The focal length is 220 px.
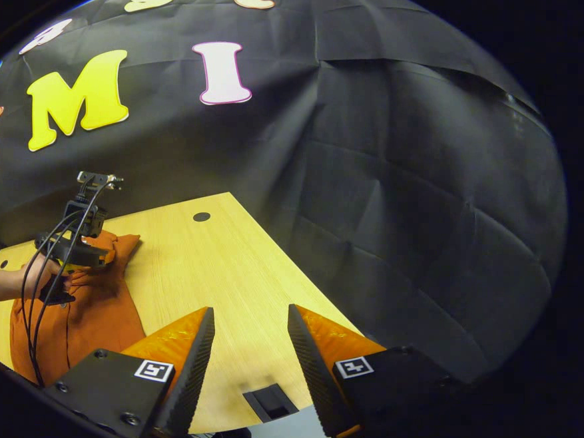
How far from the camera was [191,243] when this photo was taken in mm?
493

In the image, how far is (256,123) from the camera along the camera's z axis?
0.67 m

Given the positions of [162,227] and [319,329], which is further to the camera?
[162,227]

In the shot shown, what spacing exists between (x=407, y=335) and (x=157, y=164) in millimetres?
1100

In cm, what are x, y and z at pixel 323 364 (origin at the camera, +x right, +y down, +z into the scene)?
(1.9, 7.4, 7.6)

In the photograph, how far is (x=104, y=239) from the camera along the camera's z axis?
1.390 ft

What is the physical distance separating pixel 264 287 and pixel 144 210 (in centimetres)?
55.5

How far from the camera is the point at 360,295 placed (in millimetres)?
776

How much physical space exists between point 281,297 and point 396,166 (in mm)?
508

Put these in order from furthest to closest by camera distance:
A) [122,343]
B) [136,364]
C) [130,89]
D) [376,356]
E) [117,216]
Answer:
[117,216] → [130,89] → [122,343] → [376,356] → [136,364]

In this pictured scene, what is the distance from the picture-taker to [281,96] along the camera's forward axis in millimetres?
648

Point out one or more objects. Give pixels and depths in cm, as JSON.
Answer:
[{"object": "bare table", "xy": [221, 271], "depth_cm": 41.1}]

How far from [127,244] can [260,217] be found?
1.865 feet

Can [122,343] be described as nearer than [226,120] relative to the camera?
Yes

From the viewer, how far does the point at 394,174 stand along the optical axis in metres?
0.58

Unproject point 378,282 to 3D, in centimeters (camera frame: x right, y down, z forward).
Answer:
(32.5, 25.4, 70.7)

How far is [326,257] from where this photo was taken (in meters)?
0.88

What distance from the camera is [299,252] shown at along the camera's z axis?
99.8 centimetres
